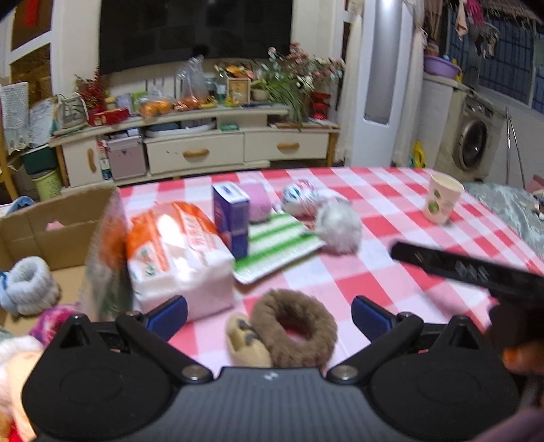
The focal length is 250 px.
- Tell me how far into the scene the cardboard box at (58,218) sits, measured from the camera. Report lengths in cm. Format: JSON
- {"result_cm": 22.2}
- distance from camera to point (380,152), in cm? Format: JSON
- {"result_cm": 142.1}
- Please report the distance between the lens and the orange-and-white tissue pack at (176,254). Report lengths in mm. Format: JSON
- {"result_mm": 202}
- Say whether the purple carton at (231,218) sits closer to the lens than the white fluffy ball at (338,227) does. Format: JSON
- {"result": true}
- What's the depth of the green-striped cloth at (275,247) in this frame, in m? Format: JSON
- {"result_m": 0.293}
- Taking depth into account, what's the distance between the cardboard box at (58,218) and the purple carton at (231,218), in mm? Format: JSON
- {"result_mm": 214}
